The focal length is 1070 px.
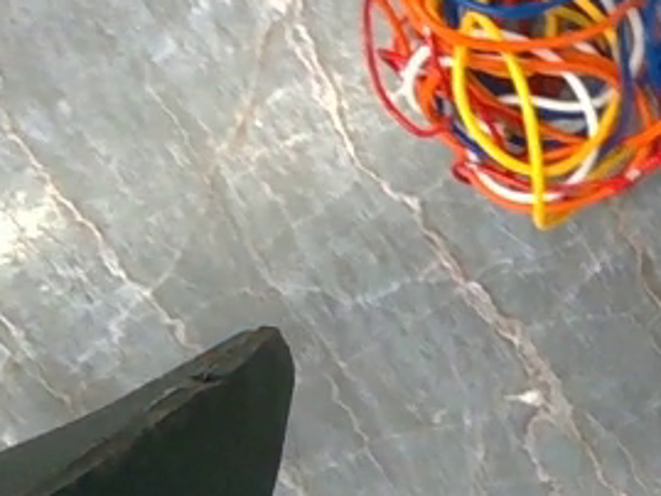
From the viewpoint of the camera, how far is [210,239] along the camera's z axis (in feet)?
0.840

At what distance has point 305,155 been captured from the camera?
0.788ft

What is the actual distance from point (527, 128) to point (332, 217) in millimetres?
62

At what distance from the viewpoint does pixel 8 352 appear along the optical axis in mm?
287

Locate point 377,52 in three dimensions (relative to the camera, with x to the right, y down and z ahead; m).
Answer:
(0.010, -0.041, 0.224)

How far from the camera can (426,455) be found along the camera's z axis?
0.261m

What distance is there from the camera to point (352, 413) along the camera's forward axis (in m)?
0.263

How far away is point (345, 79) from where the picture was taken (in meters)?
0.230

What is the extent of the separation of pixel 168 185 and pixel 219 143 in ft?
0.055

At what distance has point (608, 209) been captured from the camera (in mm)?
222

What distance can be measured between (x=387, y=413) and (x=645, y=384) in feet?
0.206

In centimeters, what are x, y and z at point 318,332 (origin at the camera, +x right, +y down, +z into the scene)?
(-0.2, 2.0, 25.7)

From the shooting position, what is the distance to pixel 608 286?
9.01 inches

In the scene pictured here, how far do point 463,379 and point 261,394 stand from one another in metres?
0.113

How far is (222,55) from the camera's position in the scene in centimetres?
23.7

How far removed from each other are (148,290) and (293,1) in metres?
0.080

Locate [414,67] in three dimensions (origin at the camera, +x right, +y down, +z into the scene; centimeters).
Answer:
(1.6, -3.4, 20.1)
